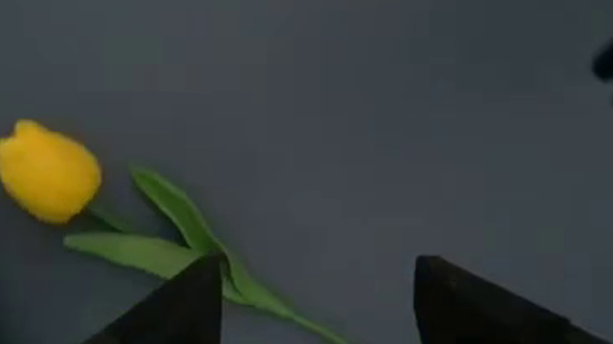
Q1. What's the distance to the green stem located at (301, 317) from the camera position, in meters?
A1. Somewhere near 0.295 m.

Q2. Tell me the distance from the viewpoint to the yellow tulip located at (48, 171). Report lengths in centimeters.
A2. 22.9 cm, roughly.

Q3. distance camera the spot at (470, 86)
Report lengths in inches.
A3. Roughly 13.1 in from the viewpoint.

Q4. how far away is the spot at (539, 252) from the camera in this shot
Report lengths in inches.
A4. I'd say 13.7 in.

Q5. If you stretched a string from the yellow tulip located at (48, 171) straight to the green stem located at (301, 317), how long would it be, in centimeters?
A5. It's about 15.0 cm.

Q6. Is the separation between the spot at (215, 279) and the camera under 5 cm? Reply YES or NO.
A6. NO

